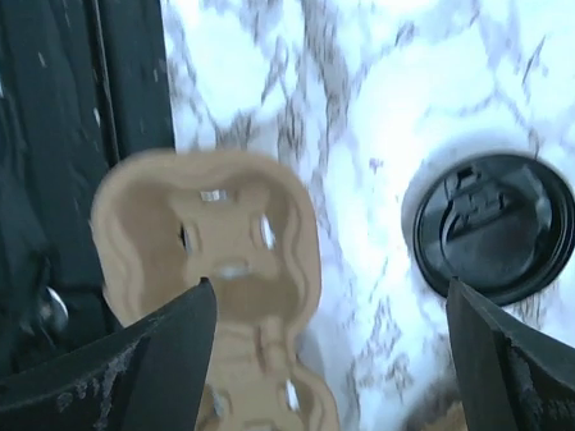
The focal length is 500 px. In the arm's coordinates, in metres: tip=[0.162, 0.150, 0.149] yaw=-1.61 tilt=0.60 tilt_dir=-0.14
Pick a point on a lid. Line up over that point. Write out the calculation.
Lid: at (496, 223)
Going straight down, the gripper lands at: (321, 200)
Offset right in the picture ≈ 0.098 m
Offset up in the picture ≈ -0.013 m
Picture right, in the arm's axes = (cos(yaw), sin(yaw)) = (cos(-1.61), sin(-1.61)) = (-0.039, -0.999)
Picture up, in the arm's axes = (-sin(yaw), cos(yaw)) = (0.999, -0.039)
Move = offset right · picture right + offset up · picture up = 0.098 · (-0.039, -0.999) + (-0.013) · (0.999, -0.039) = (-0.017, -0.097) m
New position = tip + move = (0.162, 0.150) + (-0.017, -0.097) = (0.145, 0.053) m
Distance to move = √((-0.017)² + (-0.097)²) = 0.098 m
Already lined up (within 0.02 m)? 0.098 ≥ 0.02, so no
